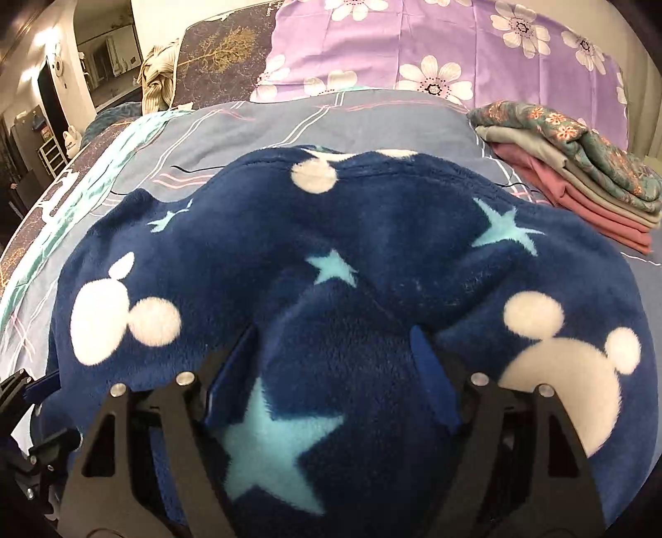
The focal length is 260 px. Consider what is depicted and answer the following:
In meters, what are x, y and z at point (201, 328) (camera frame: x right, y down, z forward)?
(-0.061, 0.030, 0.104)

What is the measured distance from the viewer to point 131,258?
0.130 metres

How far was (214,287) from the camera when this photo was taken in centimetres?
11.5

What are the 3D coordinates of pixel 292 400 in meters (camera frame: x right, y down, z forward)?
(-0.016, 0.054, 0.089)

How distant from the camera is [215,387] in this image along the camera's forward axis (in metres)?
0.071

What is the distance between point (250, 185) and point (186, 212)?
5.0 centimetres

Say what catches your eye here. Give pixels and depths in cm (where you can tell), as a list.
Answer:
- purple floral pillow [435,46]
- navy fleece garment [372,232]: 13.2 cm

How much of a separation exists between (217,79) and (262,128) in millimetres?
678

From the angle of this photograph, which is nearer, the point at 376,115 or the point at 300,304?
the point at 300,304

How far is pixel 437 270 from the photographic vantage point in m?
0.118

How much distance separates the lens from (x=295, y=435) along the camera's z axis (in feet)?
0.264

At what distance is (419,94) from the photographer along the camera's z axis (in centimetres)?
45.7

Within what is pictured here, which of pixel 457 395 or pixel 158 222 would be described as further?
pixel 158 222

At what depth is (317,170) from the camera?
0.522 feet

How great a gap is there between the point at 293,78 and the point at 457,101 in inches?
20.76

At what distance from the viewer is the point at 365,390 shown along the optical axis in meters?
0.092

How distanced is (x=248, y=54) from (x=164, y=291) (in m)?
1.019

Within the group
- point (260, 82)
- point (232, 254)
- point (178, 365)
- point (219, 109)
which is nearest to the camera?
point (178, 365)
